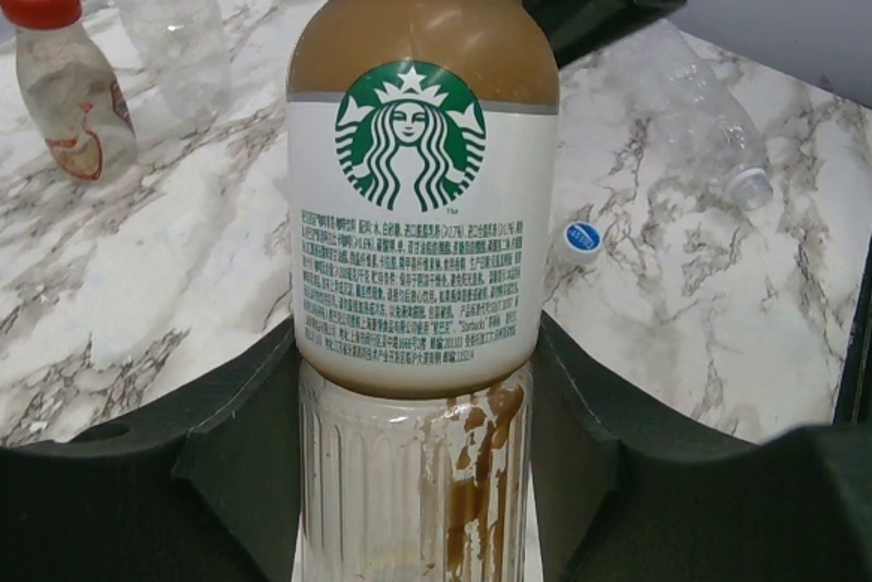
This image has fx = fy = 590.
Query: Taking the bottle at (x=72, y=93) as the reference point, is the blue-white cap at (x=581, y=246) to the right or to the left in the picture?
Options: left | right
Result: right
Query: On screen, must the blue-white cap at (x=581, y=246) move down or up to reach the bottle at (x=72, y=93)?
Options: down | up
Result: up
